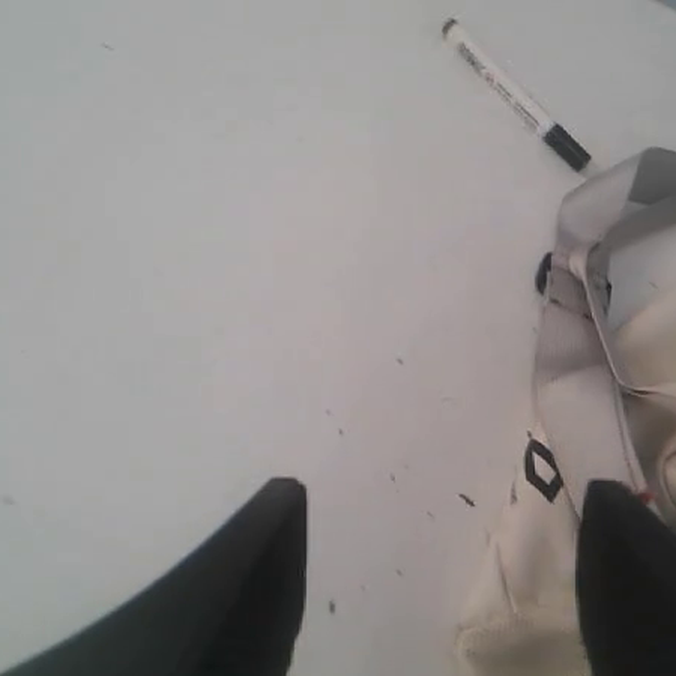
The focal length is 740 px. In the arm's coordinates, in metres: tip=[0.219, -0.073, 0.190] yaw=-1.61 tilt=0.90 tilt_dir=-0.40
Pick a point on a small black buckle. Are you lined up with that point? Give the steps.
Small black buckle: at (543, 473)
Where the gripper would land if lowered straight down: (228, 624)
Offset right in the picture ~ 0.121 m
Offset up in the picture ~ 0.063 m
Picture right, in the arm's axes = (cos(yaw), sin(yaw)) = (cos(-1.61), sin(-1.61)) = (-0.039, -0.999)
Picture up, in the arm's axes = (-sin(yaw), cos(yaw)) = (0.999, -0.039)
Move = offset right * picture right + offset up * picture up = 0.121 * (-0.039, -0.999) + 0.063 * (0.999, -0.039) = (0.058, -0.123) m
New position = tip + move = (0.219, -0.073) + (0.058, -0.123) = (0.277, -0.196) m
Distance to move = sqrt(0.058**2 + (-0.123)**2) = 0.136 m
Lined up (within 0.02 m)? 0.136 >= 0.02, so no
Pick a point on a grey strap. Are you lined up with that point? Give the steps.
Grey strap: at (645, 188)
Where the gripper would land if lowered straight down: (228, 624)
Offset right in the picture ~ 0.231 m
Offset up in the picture ~ 0.274 m
Picture right, in the arm's axes = (cos(yaw), sin(yaw)) = (cos(-1.61), sin(-1.61)) = (-0.039, -0.999)
Picture up, in the arm's axes = (-sin(yaw), cos(yaw)) = (0.999, -0.039)
Move = offset right * picture right + offset up * picture up = 0.231 * (-0.039, -0.999) + 0.274 * (0.999, -0.039) = (0.265, -0.241) m
New position = tip + move = (0.219, -0.073) + (0.265, -0.241) = (0.484, -0.314) m
Distance to move = sqrt(0.265**2 + (-0.241)**2) = 0.358 m
Lined up (within 0.02 m)? 0.358 >= 0.02, so no
